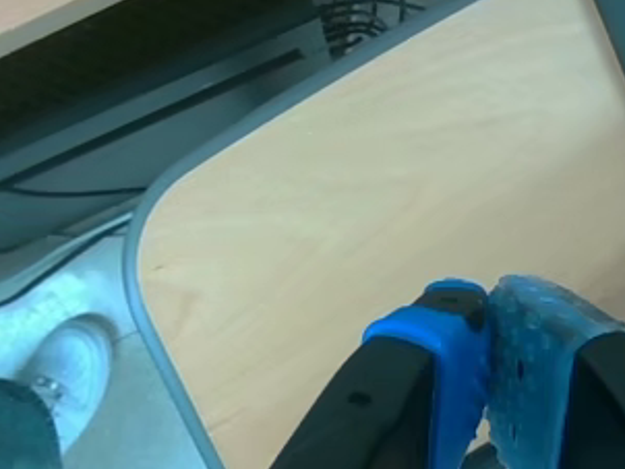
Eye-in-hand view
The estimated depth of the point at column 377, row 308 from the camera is 361 mm.
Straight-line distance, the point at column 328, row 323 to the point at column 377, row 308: 23 mm.
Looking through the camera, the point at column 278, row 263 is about 362 mm away.
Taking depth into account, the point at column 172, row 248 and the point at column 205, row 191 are 29 mm apart.
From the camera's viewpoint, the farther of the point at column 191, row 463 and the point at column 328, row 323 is the point at column 191, row 463.
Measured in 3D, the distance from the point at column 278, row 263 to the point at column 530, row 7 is 157 mm.
